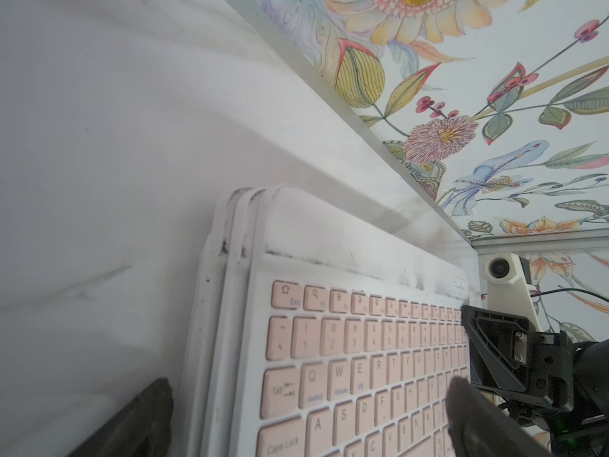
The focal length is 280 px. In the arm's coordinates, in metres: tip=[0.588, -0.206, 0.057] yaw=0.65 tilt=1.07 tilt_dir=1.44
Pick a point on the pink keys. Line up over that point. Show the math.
Pink keys: at (347, 382)
Where the gripper would land: (294, 390)
Gap right in the image ~ 0.032 m
Gap up in the image ~ -0.004 m
Image right, in the arm's axes = (cos(yaw), sin(yaw)) = (cos(0.65), sin(0.65)) = (0.796, 0.605)
Image up, in the arm's axes = (-sin(yaw), cos(yaw)) = (-0.605, 0.796)
Move = gap right * image right + gap up * image up = 0.032 * (0.796, 0.605) + (-0.004) * (-0.605, 0.796) = (0.028, 0.016) m
New position = tip + move = (0.588, -0.206) + (0.028, 0.016) = (0.616, -0.190) m
Length of the move = sqrt(0.028**2 + 0.016**2) = 0.032 m
Lined up to begin with (within 0.02 m)? 0.032 >= 0.02, so no
